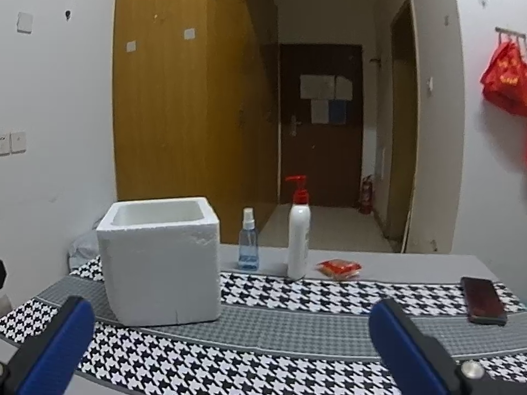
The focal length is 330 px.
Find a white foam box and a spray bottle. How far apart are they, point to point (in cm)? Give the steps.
White foam box: pixel (160, 261), depth ≈ 45.8 cm
Spray bottle: pixel (247, 239), depth ≈ 67.4 cm
Difference across the image ≈ 13.5 cm
Depth difference = 67.4 − 45.8 = 21.6 cm
Distance = √(difference across the image² + depth difference²) = √(13.5² + 21.6²) = 25.5 cm
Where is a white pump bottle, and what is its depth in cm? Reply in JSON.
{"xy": [298, 230], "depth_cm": 60.8}
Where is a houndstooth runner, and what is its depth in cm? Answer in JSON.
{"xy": [284, 370], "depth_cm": 37.9}
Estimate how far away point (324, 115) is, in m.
3.90
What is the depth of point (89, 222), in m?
1.68
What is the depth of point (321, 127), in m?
3.94
